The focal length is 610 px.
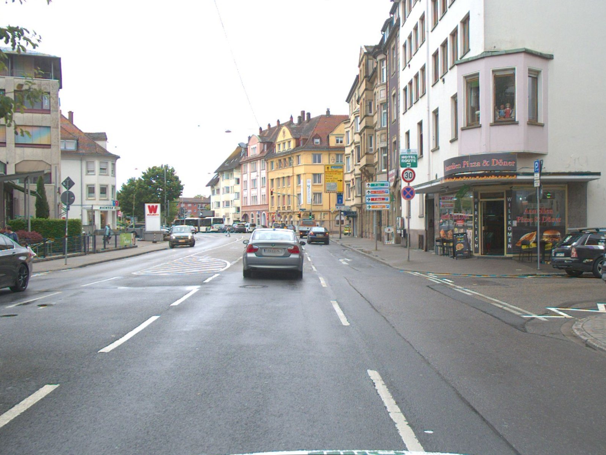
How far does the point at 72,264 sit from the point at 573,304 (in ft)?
67.9

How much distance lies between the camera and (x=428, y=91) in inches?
1285

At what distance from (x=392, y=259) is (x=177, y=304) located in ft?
53.0

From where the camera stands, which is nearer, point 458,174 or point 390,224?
point 458,174

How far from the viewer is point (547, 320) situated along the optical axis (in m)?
10.2

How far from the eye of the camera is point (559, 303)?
40.1 feet

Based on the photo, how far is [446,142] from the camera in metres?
29.2

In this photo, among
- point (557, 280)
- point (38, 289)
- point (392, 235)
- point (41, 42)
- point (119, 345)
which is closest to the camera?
point (41, 42)

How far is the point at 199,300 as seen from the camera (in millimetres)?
12533

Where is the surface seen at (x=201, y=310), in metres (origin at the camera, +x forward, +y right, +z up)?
(10.91, -1.80, -1.40)

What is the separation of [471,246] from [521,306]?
44.8ft

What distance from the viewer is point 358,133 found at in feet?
216

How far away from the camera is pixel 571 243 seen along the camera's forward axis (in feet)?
63.5

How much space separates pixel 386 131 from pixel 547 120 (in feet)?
79.0

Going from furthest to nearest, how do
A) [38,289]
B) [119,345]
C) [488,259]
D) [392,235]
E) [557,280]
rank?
[392,235], [488,259], [557,280], [38,289], [119,345]

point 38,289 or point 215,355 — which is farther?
point 38,289

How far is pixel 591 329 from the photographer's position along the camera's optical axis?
9141 mm

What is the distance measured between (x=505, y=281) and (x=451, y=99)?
13041 mm

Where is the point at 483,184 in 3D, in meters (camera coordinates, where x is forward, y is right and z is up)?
(24.37, 7.26, 1.65)

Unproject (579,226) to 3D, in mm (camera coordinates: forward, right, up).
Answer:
(19845, 9119, 32)

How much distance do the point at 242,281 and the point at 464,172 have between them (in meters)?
13.5

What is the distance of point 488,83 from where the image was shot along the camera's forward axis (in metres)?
23.2

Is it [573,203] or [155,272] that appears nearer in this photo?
[155,272]
